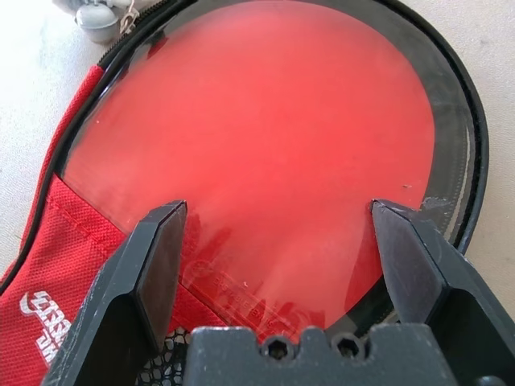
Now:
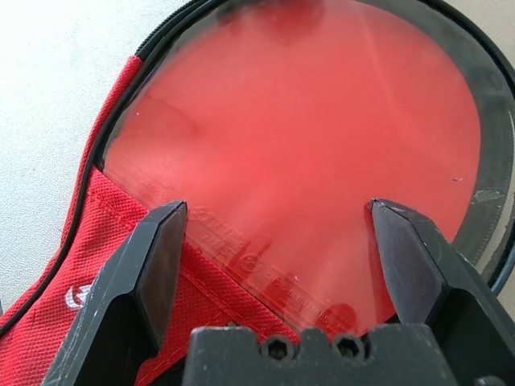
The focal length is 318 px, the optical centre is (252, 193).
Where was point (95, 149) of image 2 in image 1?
[56, 157]
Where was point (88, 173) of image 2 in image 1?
[48, 180]
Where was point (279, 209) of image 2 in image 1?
[235, 217]
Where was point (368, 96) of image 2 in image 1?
[329, 106]
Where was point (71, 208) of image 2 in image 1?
[31, 215]
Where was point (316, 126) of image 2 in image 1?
[276, 135]
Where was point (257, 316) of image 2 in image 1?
[208, 322]
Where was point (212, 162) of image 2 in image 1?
[173, 169]
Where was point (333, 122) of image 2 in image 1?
[293, 131]
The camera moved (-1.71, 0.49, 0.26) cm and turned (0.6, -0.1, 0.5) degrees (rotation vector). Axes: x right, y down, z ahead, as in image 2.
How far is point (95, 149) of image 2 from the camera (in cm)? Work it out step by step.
Match in image 1: (56, 157)
Lens distortion: small
Without the rotation = (56, 157) rotated by (-0.6, 0.1, -0.5) degrees = (57, 162)
Shift in x = 57 − 95 = -38 px
Pixels from centre = 57 − 252 = -195 px
Depth = (focal length × move right − pixels from centre × move ahead) ÷ shift = (318 × (-1.71) − (-195) × 0.26) ÷ (-38) = (-543.78 − (-50.7)) ÷ (-38) = -493.08 ÷ (-38) = 13.0 cm
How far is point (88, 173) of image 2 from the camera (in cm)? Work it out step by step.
Match in image 1: (48, 180)
Lens distortion: small
Without the rotation = (48, 180) rotated by (-0.6, 0.1, -0.5) degrees = (49, 185)
Shift in x = 49 − 88 = -39 px
Pixels from centre = 49 − 252 = -203 px
Depth = (focal length × move right − pixels from centre × move ahead) ÷ shift = (318 × (-1.71) − (-203) × 0.26) ÷ (-39) = (-543.78 − (-52.78)) ÷ (-39) = -491 ÷ (-39) = 12.6 cm
